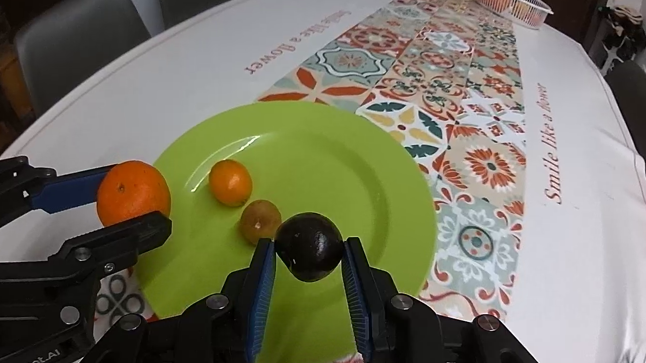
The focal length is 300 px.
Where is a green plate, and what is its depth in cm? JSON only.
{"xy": [324, 159], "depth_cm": 23.9}
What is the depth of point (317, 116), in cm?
25.8
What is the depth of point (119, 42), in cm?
62.9
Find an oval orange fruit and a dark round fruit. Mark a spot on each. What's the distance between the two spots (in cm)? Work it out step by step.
Oval orange fruit: pixel (132, 190), depth ~ 11.9 cm
Dark round fruit: pixel (308, 242), depth ~ 11.0 cm
Gap in the image plane ~ 8.4 cm
Depth gap = 11.9 - 11.0 = 0.9 cm
Distance = sqrt(gap in the image plane**2 + depth gap**2) = sqrt(8.4**2 + 0.9**2) = 8.4 cm
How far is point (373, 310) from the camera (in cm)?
7.3
